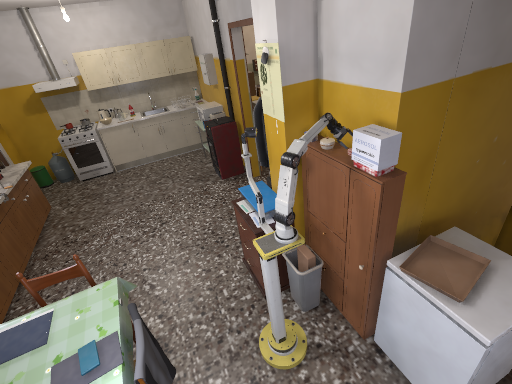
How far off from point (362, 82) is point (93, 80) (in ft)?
16.20

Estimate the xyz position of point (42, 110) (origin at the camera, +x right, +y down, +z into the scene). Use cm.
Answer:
(-384.2, -146.7, 488.4)

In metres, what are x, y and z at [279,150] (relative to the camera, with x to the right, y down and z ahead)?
(0.174, -0.306, 2.004)

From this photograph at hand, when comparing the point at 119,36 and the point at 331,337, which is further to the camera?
the point at 119,36

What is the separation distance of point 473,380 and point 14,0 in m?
5.93

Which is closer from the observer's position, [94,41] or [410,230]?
[410,230]

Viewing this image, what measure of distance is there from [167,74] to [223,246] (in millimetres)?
3773

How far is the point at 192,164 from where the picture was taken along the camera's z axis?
204.67 inches

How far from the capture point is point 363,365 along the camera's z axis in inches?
73.46

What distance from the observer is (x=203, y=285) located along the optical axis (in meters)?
2.64

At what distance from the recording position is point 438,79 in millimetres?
1308

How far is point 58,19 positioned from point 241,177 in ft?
13.04

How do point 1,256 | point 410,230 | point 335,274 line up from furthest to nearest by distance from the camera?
1. point 1,256
2. point 335,274
3. point 410,230

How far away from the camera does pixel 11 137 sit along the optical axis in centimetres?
486.8

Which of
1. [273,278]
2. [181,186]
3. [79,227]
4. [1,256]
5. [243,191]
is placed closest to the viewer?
[273,278]

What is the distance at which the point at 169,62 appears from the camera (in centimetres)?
509.8

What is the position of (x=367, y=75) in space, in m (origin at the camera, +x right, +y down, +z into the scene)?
(0.571, -0.597, 1.390)

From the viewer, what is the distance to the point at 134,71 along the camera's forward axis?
16.179 feet

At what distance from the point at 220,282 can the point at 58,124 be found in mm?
4649

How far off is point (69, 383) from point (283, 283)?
64.04 inches

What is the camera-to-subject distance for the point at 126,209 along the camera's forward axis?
4.07 metres

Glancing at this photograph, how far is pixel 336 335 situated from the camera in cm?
206.5

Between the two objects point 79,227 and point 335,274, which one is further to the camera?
point 79,227
